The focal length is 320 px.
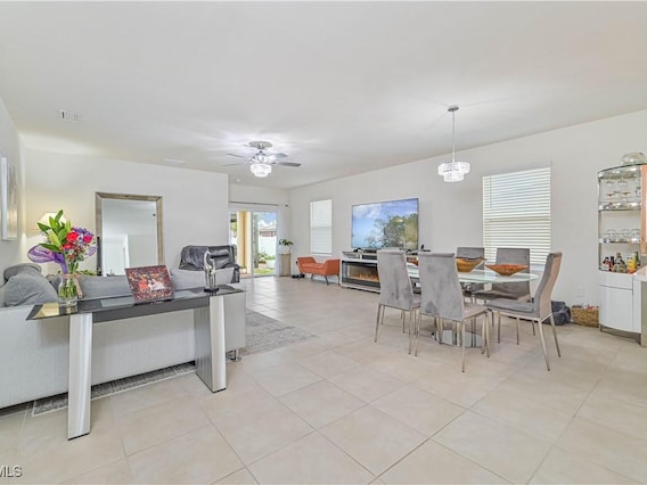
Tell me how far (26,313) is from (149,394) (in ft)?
3.22

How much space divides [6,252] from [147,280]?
251 centimetres

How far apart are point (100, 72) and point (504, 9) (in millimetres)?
3234

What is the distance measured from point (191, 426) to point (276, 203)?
7961 millimetres

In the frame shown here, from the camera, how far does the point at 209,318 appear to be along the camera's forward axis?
2.46 metres

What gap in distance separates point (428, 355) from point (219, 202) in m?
5.78

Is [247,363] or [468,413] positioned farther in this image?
[247,363]

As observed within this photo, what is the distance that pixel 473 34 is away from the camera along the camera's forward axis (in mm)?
2378

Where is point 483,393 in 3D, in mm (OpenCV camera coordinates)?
(1172, 1115, 2409)

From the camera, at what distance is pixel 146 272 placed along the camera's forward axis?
2.35m

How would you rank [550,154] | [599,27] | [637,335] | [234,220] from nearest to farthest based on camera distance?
1. [599,27]
2. [637,335]
3. [550,154]
4. [234,220]

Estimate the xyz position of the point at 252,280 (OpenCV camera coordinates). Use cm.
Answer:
(-198, 105, 862)

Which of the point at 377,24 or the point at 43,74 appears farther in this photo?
the point at 43,74

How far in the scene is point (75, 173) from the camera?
18.1ft

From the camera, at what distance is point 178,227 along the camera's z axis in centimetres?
670

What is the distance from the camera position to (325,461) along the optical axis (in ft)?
5.40

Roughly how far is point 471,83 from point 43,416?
14.3 feet

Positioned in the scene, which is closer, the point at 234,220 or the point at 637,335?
the point at 637,335

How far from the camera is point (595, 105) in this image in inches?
147

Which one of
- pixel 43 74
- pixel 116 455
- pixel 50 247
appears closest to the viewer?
pixel 116 455

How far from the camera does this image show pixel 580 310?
4276mm

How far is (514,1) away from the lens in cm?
207

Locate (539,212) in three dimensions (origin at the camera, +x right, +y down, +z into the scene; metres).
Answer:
(3.11, -0.44, 4.78)
